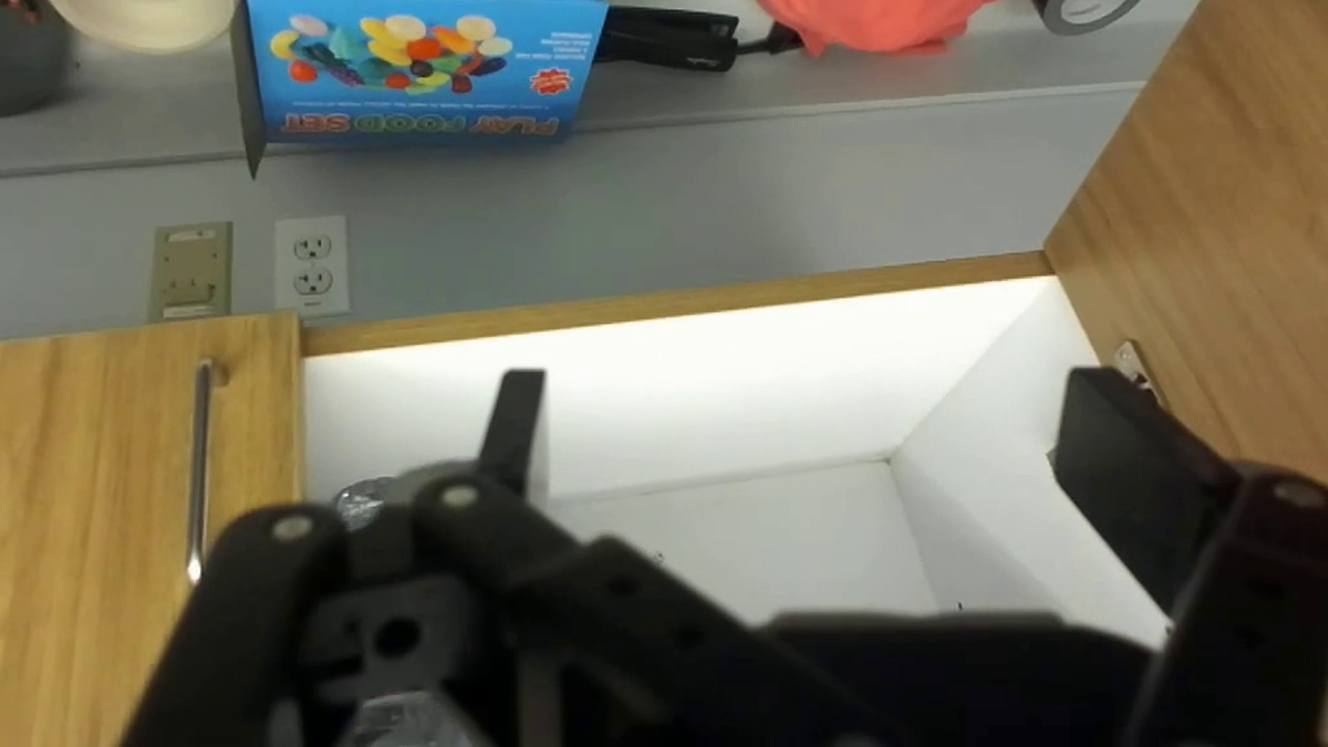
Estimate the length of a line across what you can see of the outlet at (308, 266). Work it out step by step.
True span: about 6.6 cm
Edges: (275, 268), (346, 265)
Span in pixels = sqrt((346 - 275)^2 + (268 - 265)^2) = 71 px
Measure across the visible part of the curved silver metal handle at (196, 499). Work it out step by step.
True span: about 9.6 cm
Edges: (189, 579), (211, 359)
Span in pixels = sqrt((211 - 189)^2 + (579 - 359)^2) = 221 px
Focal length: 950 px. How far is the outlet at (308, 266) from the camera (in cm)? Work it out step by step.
Distance = focal length * true span / span in pixels = 950 * 6.6 / 71 = 88.3 cm
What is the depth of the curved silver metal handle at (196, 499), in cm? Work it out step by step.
Distance = focal length * true span / span in pixels = 950 * 9.6 / 221 = 41.3 cm
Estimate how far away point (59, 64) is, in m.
0.933
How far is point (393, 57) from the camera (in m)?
0.782
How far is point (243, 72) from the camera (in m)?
0.753
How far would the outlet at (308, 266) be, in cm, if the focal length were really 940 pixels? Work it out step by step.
Distance = focal length * true span / span in pixels = 940 * 6.6 / 71 = 87.4 cm
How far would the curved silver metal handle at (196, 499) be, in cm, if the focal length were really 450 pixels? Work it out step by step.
Distance = focal length * true span / span in pixels = 450 * 9.6 / 221 = 19.5 cm
